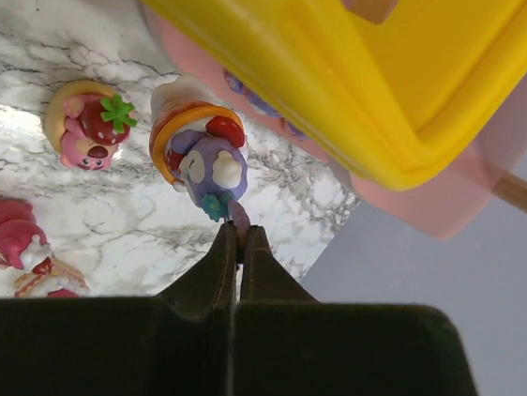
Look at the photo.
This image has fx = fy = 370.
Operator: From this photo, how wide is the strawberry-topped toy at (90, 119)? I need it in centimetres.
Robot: About 6 centimetres.
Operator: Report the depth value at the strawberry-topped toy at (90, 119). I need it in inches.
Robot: About 9 inches.
